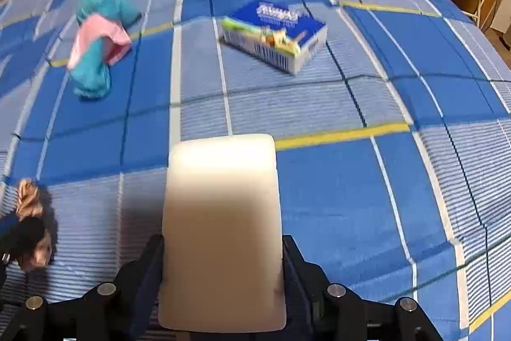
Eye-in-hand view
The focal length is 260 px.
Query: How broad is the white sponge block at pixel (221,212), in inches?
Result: Roughly 2.1 inches.
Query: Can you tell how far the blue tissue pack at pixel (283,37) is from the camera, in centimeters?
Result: Roughly 16.6 centimeters.
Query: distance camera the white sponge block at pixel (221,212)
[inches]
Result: Roughly 4.6 inches.
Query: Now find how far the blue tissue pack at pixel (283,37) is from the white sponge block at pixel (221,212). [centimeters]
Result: Roughly 13.5 centimeters.
